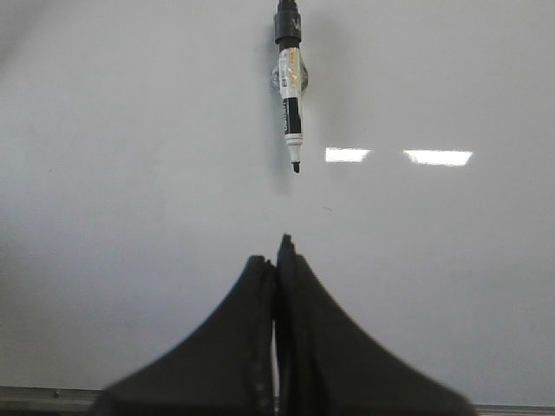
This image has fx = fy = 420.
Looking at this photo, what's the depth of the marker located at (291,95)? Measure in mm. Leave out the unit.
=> 329
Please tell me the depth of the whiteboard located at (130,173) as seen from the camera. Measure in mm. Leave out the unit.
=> 359
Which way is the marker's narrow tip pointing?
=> Straight down
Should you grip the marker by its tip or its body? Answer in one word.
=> Body
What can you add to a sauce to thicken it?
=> A cornstarch slurry
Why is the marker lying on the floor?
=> The marker isn't on the floor; it's held up against the white surface.
